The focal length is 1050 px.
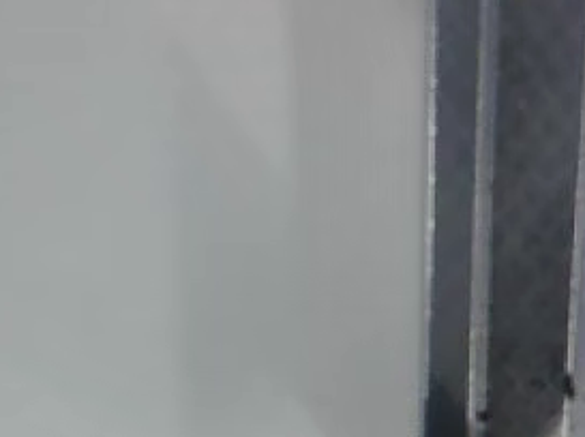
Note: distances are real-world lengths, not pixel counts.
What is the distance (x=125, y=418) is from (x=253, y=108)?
0.039m

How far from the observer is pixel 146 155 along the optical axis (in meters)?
0.113

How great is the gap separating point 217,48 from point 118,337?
34 millimetres

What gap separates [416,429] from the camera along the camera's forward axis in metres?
0.116

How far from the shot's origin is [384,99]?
0.108 meters

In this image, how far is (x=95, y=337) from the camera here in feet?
0.391

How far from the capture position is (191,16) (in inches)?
4.29

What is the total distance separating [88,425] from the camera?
0.400ft

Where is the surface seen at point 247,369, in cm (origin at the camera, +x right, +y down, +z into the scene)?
(-0.5, 1.7, 11.8)

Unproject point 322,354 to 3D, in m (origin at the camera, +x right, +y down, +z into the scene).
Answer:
(0.003, 0.015, 0.116)

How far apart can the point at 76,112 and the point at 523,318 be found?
5.1 centimetres

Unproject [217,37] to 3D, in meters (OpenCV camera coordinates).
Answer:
(-0.007, -0.018, 0.109)

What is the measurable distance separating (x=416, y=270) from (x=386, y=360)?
0.036 ft

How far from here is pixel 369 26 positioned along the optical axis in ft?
0.349

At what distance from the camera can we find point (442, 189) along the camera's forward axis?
4.23 inches

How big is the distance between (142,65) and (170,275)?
0.073 feet

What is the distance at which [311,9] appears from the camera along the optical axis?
0.351 feet
